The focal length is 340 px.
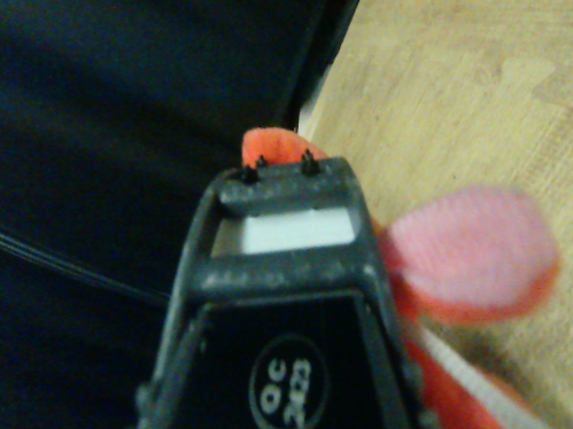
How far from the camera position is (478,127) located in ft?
0.763

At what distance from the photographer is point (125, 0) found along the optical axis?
1.960 ft

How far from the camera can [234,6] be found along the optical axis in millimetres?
652

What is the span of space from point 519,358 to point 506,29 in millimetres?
207

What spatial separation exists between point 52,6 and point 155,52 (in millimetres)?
184

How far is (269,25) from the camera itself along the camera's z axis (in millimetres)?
684

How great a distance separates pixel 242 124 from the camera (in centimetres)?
75.4

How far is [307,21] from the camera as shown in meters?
0.698

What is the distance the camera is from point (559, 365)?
15.3 centimetres

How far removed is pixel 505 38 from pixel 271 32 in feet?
1.855

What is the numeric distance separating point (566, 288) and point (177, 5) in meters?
0.724

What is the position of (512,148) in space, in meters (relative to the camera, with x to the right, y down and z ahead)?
(0.130, -0.038, 0.202)

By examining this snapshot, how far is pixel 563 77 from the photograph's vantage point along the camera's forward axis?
181mm

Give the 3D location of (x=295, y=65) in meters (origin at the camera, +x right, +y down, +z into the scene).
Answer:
(0.011, -0.325, 0.727)

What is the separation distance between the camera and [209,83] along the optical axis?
696 mm

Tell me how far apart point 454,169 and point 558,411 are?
0.483ft

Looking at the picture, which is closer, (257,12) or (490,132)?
(490,132)

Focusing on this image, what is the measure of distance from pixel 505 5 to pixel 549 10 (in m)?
0.048

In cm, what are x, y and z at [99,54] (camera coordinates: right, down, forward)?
(-36.4, -30.4, 62.1)
